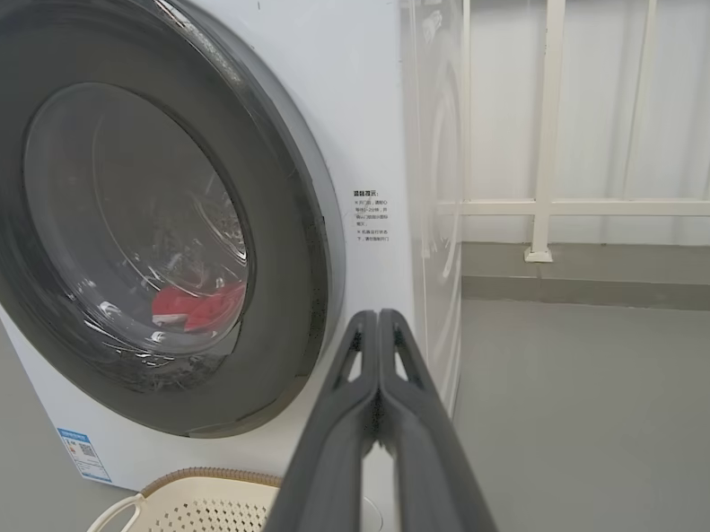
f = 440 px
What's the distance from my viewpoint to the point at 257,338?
The camera is 0.417 m from the point at 257,338.
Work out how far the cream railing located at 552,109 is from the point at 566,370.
It comes to 0.578 m.
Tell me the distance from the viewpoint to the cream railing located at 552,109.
The depth is 0.976 m.
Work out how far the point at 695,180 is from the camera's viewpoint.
About 1.023 m from the camera.
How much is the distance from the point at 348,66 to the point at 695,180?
That's roughly 1.086 m.
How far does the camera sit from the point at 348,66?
0.319 m.
